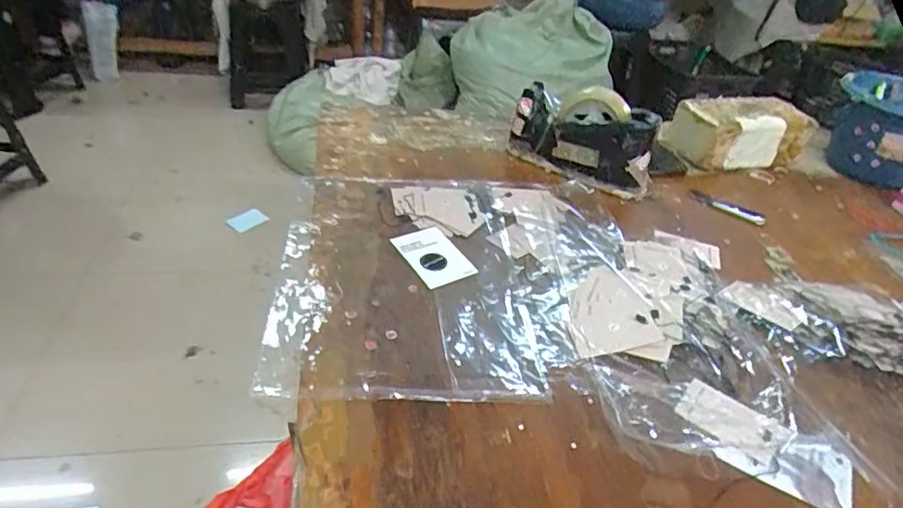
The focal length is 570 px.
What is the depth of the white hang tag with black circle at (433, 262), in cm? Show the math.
Opposite edges: (389, 239), (478, 272)
True size ≈ 10.6 cm
Size in the image = √((478 - 389)² + (272 - 239)²) = 95 px
Depth = focal length × true size / size in the image = 570 × 10.6 / 95 = 63.6 cm
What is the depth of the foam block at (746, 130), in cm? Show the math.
Opposite edges: (657, 133), (813, 133)
True size ≈ 25.0 cm
Size in the image = 813 - 657 = 156 px
Depth = focal length × true size / size in the image = 570 × 25.0 / 156 = 91.3 cm
